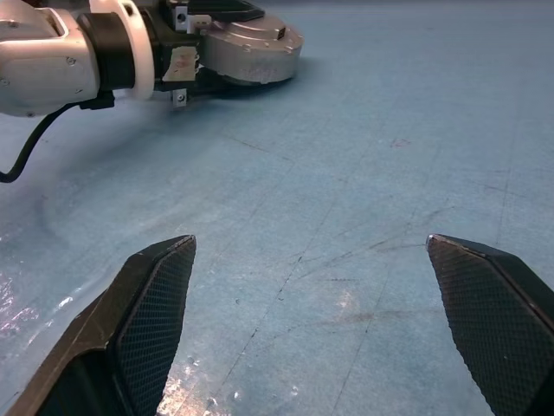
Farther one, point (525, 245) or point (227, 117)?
Point (227, 117).
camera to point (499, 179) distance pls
19.9 cm.
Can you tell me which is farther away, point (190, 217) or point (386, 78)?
Point (386, 78).
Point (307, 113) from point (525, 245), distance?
17.9 cm.
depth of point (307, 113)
28.2 cm.
